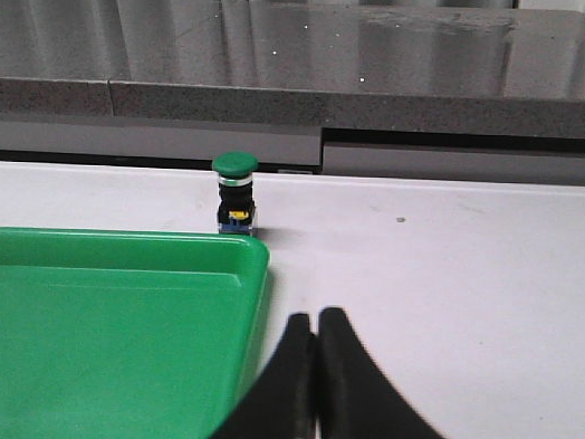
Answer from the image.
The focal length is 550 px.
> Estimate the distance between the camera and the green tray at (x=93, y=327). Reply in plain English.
Looks like 39.3 centimeters.
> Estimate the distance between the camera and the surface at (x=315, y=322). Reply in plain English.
Looks like 32.8 centimeters.
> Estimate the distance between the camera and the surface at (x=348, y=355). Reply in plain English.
Looks like 9.3 centimeters.
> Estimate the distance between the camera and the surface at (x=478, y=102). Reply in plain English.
Looks like 54.4 centimeters.
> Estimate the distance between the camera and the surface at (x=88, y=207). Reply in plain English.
Looks like 54.6 centimeters.
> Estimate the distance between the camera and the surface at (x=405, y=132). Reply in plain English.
Looks like 57.4 centimeters.
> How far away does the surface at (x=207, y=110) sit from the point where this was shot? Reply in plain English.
About 58.1 centimeters from the camera.
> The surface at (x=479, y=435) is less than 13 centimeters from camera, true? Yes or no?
No.
